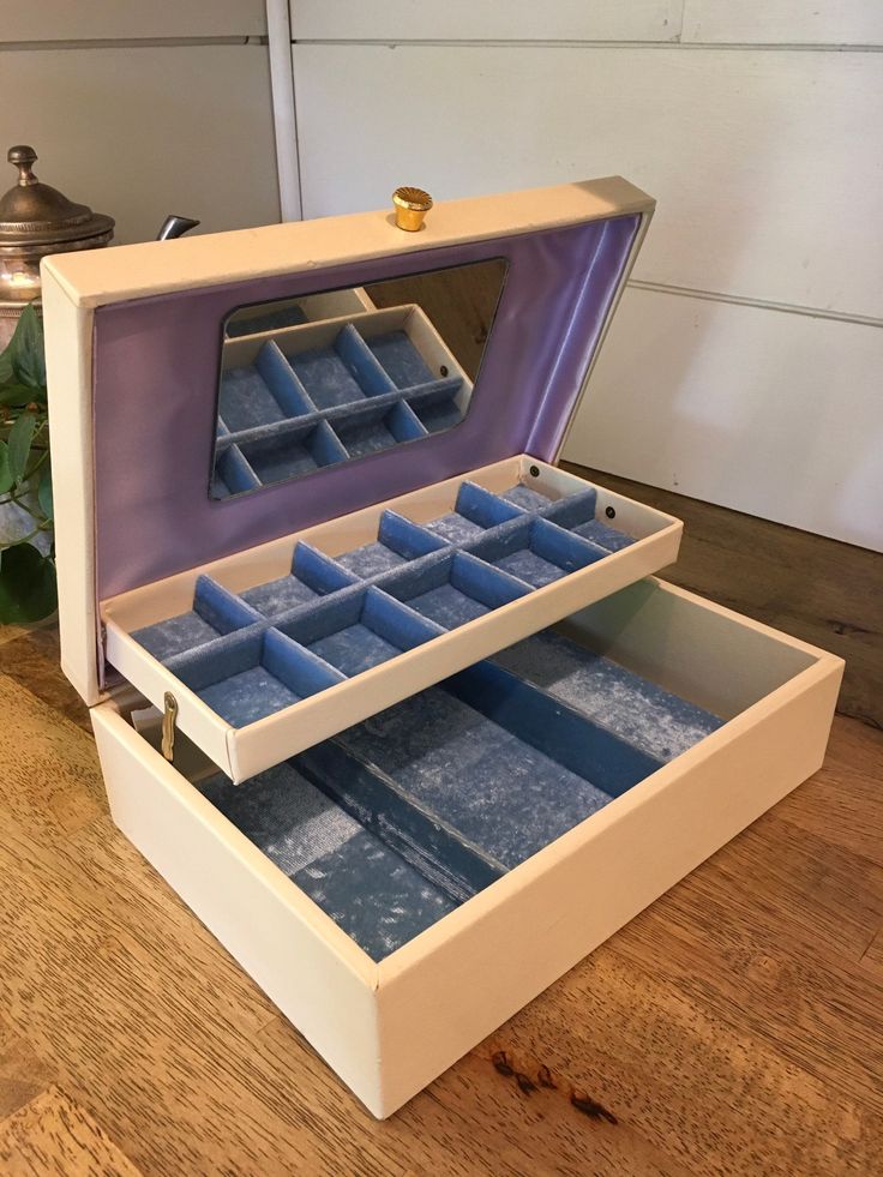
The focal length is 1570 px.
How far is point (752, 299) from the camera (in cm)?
94.5
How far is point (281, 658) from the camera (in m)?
0.661
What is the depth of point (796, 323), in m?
0.931
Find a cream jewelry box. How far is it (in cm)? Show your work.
Position in the image: (396, 611)
Edges: (259, 229), (533, 992)
Apparent span = sqrt((533 - 259)^2 + (992 - 229)^2) = 811 px
True span: about 35.7 cm
Distance = focal length * true span / apparent span = 1570 * 35.7 / 811 = 69.1 cm
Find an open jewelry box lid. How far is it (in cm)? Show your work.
Position in the image: (172, 374)
Edges: (56, 475), (652, 211)
Apparent span = sqrt((652 - 56)^2 + (475 - 211)^2) = 652 px
True span: about 27.5 cm
Distance = focal length * true span / apparent span = 1570 * 27.5 / 652 = 66.2 cm
